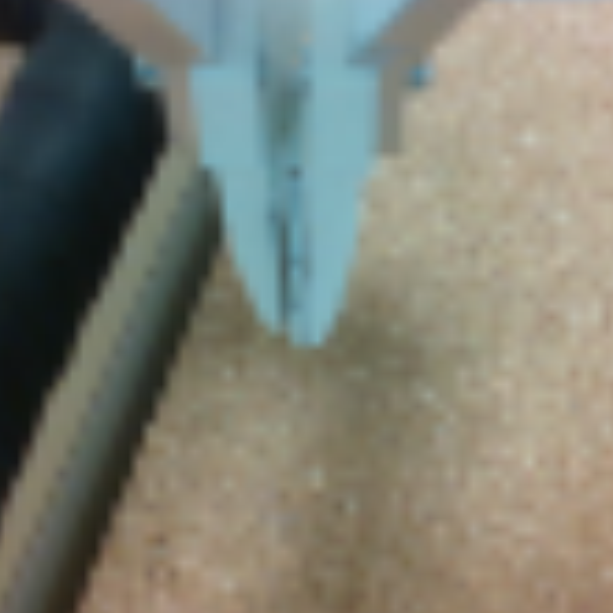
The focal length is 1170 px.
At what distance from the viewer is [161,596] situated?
1.029ft

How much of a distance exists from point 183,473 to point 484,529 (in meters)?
0.086

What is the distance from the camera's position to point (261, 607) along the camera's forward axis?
307 mm

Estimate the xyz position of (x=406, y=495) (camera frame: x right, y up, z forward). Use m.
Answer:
(0.027, -0.051, 0.318)

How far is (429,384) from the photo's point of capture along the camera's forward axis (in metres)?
0.336

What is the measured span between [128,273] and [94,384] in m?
0.033

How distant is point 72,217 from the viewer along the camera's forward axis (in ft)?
0.647

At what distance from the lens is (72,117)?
0.203 meters

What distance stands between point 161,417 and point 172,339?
0.024 m

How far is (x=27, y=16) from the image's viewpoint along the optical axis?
0.248 metres

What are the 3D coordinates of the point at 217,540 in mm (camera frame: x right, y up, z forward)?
(-24, -63, 320)

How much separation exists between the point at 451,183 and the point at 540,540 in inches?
4.81

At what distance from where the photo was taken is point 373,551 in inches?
12.22

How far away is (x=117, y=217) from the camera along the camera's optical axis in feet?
0.677

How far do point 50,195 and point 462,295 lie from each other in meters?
0.178

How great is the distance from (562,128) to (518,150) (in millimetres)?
17

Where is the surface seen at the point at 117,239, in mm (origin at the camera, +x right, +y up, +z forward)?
(-34, 12, 208)

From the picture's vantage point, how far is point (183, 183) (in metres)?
0.312
